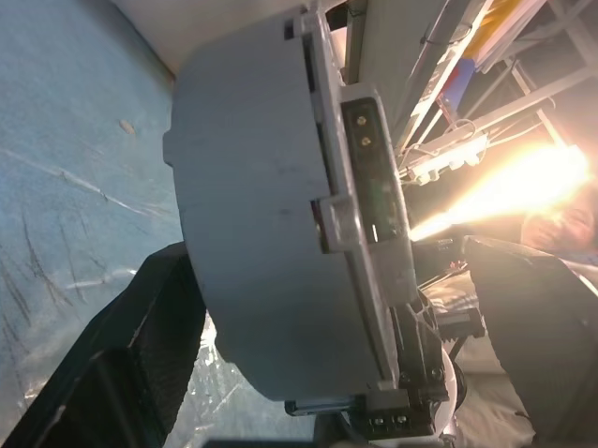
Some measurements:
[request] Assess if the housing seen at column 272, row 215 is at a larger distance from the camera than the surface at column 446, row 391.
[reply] no
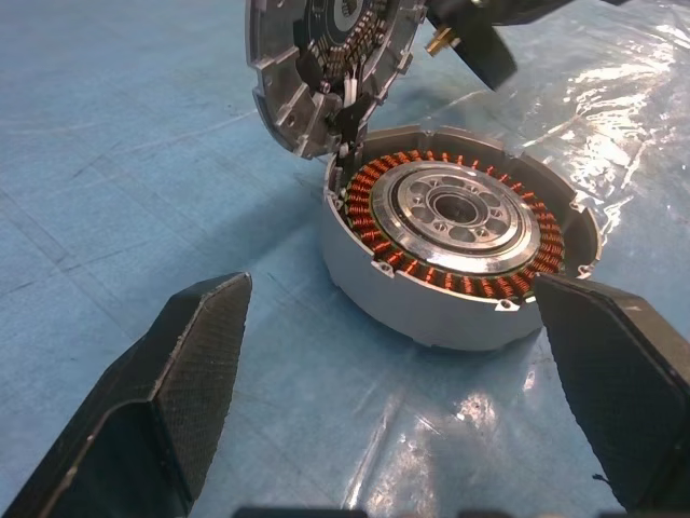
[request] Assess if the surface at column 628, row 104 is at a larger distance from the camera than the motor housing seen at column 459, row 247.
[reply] yes
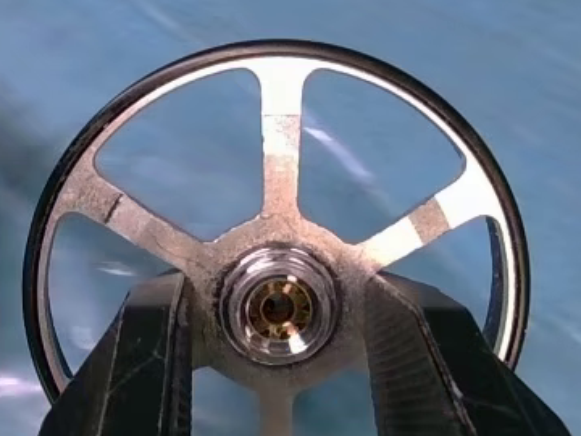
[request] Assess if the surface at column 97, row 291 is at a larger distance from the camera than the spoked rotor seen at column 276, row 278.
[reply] yes
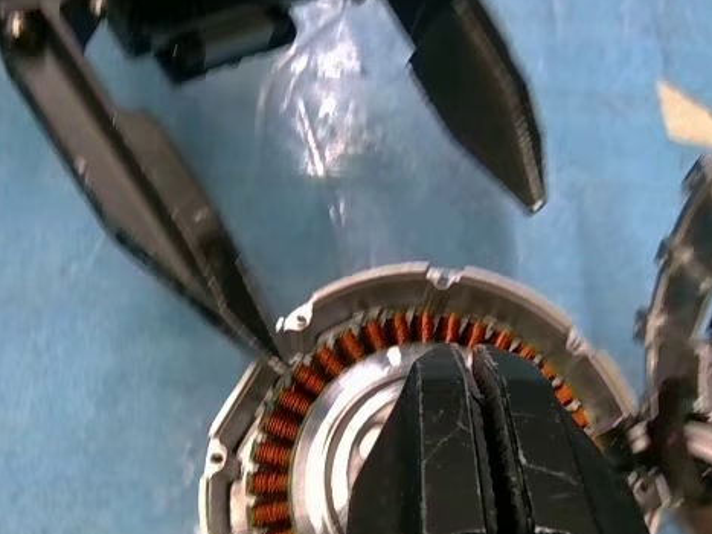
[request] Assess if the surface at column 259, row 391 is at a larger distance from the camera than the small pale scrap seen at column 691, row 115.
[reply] no
